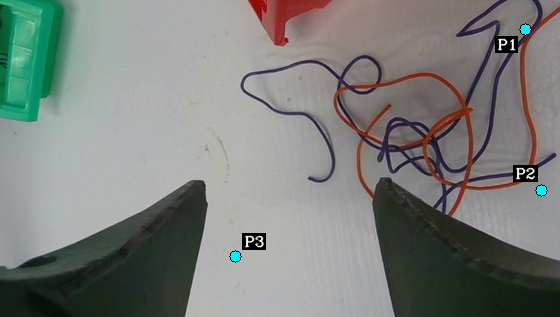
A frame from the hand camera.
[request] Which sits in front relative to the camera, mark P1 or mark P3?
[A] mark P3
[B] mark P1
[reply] [B]
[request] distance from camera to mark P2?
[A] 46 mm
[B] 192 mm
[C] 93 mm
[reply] [B]
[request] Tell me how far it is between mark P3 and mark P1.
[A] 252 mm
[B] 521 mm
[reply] [A]
